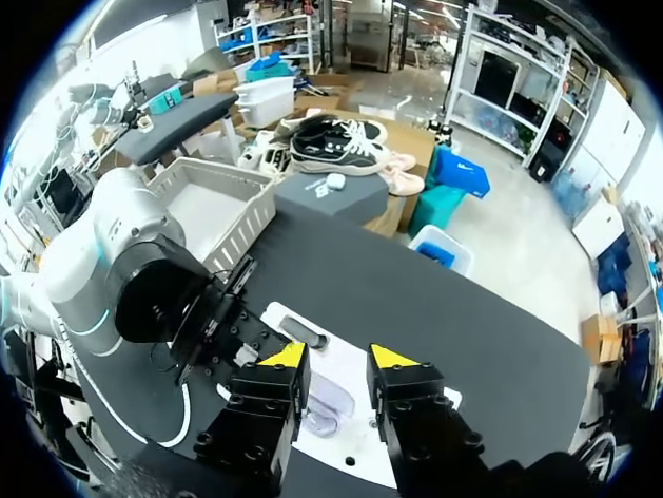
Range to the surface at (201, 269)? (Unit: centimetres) I'd estimate 16.5 cm.
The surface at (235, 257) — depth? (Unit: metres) 0.339 m from the camera.
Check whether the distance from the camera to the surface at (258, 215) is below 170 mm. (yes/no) No.
